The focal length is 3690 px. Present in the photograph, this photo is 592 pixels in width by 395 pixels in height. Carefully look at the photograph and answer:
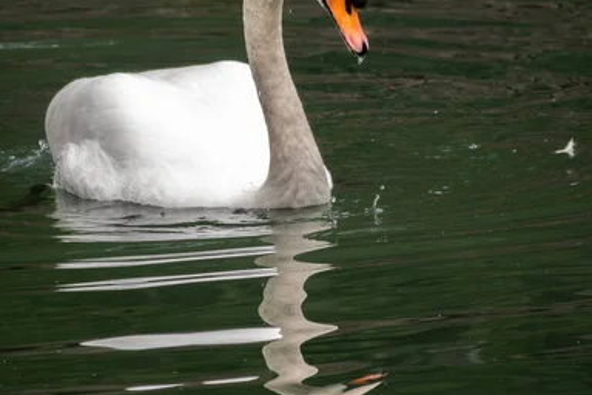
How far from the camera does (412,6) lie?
79.4 feet

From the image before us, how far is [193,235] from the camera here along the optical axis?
15475 mm

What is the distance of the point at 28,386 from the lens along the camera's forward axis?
1166 cm

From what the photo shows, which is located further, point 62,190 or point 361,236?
point 62,190

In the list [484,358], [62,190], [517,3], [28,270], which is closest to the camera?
[484,358]

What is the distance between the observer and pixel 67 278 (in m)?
14.1

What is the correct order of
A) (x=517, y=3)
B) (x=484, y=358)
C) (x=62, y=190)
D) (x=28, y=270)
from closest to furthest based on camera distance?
(x=484, y=358) < (x=28, y=270) < (x=62, y=190) < (x=517, y=3)

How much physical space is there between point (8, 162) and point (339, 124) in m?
1.83

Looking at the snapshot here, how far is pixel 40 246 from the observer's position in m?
15.3

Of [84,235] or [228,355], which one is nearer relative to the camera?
[228,355]

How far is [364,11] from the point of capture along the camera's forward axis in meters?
24.3

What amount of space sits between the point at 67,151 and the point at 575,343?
245 inches

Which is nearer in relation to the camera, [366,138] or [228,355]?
[228,355]

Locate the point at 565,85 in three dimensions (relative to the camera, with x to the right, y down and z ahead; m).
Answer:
(1.46, -0.61, 20.12)

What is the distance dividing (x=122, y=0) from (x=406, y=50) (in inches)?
147

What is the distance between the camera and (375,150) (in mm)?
18206

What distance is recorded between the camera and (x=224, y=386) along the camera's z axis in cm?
1150

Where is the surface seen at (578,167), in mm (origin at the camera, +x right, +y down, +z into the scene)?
(1301, -138, 16995)

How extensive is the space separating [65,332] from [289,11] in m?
11.9

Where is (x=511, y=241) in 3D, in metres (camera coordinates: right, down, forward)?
(0.84, 0.17, 14.48)

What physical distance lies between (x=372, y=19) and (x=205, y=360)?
11.8 metres

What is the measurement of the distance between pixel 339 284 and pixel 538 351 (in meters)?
1.77

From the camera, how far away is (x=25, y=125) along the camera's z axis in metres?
20.2
